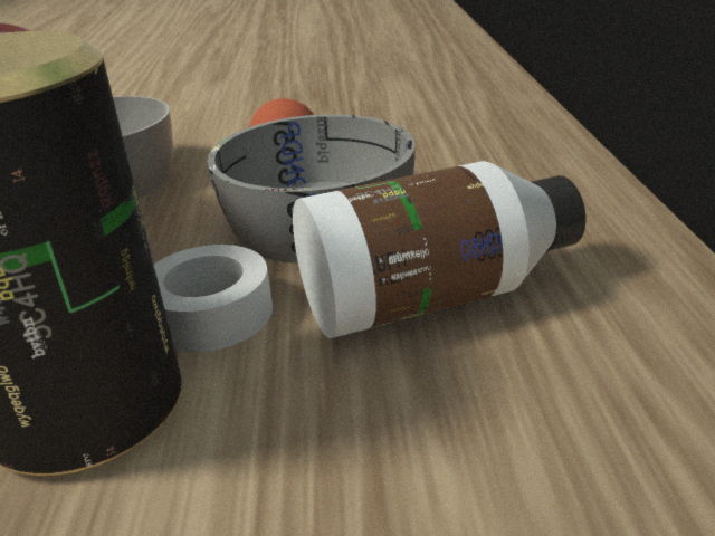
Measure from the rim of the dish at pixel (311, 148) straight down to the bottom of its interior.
approx. 36 mm

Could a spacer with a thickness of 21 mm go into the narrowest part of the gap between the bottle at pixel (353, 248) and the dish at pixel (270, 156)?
no

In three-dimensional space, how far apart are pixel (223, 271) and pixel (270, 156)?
approx. 103 mm

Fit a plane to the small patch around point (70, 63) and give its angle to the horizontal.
approx. 45°

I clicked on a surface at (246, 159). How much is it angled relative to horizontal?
approx. 82°

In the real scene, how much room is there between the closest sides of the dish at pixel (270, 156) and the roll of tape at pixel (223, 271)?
approx. 16 mm

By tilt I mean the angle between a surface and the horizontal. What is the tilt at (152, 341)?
approx. 90°

